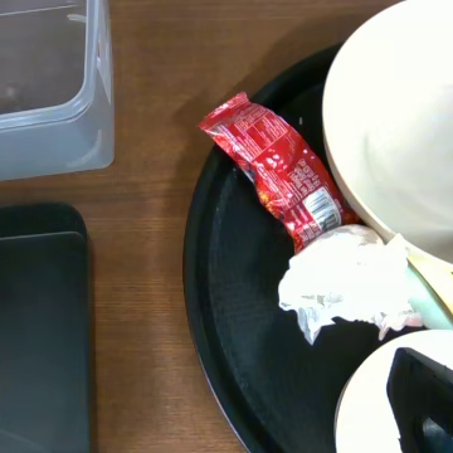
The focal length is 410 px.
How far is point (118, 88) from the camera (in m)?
0.338
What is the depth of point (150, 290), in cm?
28.6
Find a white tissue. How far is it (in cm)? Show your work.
Position in the image: (345, 281)
Endpoints: (279, 300), (405, 273)
Span in pixels = sqrt((405 - 279)**2 + (300 - 273)**2) = 129 px
Physical span ~ 7.7 cm
Distance = focal length * physical span / span in pixels = 410 * 7.7 / 129 = 24.5 cm
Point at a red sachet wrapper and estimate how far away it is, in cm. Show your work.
Position in the image: (252, 134)
Endpoints: (257, 188), (308, 148)
Span in pixels = sqrt((308 - 257)**2 + (188 - 148)**2) = 65 px
Physical span ~ 4.4 cm
Distance = focal length * physical span / span in pixels = 410 * 4.4 / 65 = 27.8 cm
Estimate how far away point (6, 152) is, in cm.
26.2
